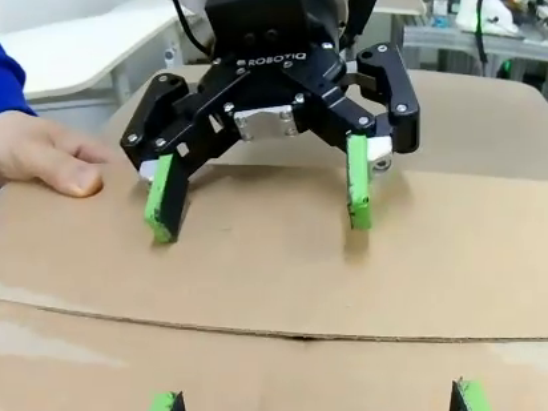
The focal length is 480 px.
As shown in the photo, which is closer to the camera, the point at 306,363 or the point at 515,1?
the point at 306,363

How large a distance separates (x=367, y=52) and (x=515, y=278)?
14.2 centimetres

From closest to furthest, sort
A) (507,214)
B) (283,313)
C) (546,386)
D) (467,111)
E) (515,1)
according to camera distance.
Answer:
(546,386)
(283,313)
(507,214)
(467,111)
(515,1)

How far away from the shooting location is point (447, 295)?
0.19m

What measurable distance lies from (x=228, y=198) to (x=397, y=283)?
103mm

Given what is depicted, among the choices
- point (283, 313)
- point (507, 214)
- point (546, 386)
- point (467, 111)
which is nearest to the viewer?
point (546, 386)

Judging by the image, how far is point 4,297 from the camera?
204 millimetres

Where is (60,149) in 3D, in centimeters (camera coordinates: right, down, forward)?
(-13.6, -3.8, 28.8)

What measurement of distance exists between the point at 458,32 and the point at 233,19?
1.45m

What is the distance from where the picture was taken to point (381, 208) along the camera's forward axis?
24.0cm

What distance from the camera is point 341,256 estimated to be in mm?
214

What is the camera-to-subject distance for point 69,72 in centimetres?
82.4

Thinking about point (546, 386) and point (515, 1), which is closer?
point (546, 386)

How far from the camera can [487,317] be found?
0.18m

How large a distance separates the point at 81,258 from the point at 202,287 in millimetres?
68

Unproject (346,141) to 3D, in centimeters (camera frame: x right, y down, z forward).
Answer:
(3.6, -3.2, 23.6)

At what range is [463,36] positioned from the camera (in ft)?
4.79

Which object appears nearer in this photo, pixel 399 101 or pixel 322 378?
pixel 322 378

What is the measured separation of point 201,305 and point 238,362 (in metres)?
0.03

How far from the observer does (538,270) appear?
0.20 metres

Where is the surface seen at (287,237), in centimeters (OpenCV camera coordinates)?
(0.7, 1.5, 22.7)

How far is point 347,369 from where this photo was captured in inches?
6.47

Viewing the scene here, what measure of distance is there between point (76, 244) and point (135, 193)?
48 millimetres
